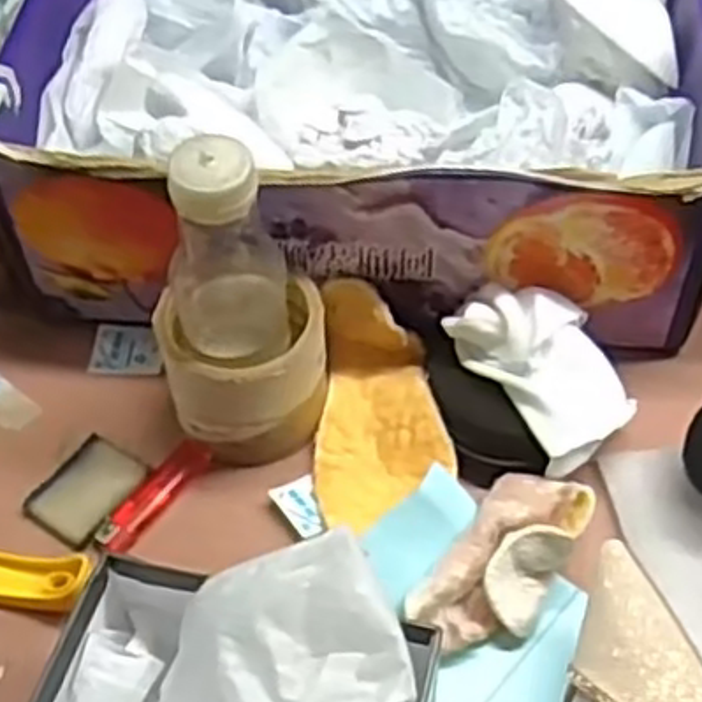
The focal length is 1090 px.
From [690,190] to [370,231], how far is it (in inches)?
6.47

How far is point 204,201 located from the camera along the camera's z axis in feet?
1.616

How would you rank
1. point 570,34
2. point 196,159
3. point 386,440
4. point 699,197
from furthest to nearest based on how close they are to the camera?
point 570,34, point 386,440, point 699,197, point 196,159

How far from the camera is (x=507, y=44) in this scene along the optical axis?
67.2cm

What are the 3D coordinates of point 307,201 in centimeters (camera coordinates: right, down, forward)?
(-2.3, -7.8, 57.2)

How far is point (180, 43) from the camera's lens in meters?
0.700

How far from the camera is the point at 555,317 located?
0.584m

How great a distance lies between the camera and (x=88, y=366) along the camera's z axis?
0.666 metres

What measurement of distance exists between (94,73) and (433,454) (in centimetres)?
30.7

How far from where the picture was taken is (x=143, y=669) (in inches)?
17.86

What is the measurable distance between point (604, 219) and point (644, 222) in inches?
0.84

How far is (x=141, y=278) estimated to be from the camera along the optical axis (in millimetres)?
641

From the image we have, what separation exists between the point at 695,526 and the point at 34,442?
372mm

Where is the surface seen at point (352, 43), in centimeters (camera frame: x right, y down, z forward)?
(0.1, -18.3, 64.9)

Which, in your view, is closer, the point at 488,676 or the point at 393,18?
the point at 488,676

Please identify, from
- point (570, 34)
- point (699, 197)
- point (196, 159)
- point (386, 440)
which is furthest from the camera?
point (570, 34)

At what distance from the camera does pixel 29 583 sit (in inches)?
21.97

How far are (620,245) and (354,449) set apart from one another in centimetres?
18.2

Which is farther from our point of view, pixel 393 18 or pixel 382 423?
pixel 393 18

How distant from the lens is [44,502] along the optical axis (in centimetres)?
59.6

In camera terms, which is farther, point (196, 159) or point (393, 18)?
point (393, 18)

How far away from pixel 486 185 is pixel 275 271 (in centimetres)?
11.6

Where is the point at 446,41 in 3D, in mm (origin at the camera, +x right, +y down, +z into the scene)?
(60, -196, 693)
